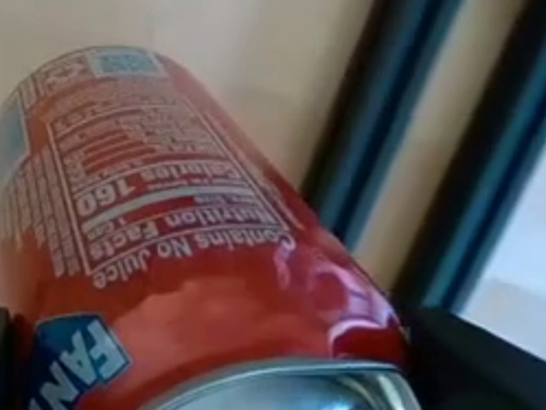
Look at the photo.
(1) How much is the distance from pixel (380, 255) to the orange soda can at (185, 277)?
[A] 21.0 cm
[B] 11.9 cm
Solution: A
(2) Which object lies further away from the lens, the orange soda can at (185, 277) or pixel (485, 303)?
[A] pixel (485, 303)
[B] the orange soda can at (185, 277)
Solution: A
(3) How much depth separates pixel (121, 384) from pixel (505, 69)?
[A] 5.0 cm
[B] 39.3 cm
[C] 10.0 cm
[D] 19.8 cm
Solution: D
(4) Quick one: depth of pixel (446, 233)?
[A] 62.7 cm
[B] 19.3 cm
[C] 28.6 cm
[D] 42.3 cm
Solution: C
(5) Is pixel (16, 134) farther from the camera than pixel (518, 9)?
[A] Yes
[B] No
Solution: B
